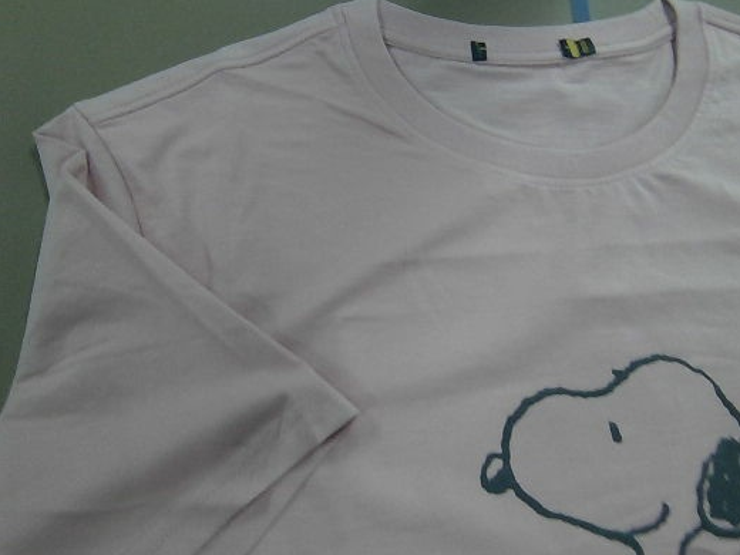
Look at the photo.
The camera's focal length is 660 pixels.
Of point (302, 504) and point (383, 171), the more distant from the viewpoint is point (383, 171).
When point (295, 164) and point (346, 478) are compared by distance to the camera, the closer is point (346, 478).
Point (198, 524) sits 247 millimeters from the camera.
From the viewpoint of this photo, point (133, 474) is 251 millimeters away.
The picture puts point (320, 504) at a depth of 252 millimeters.
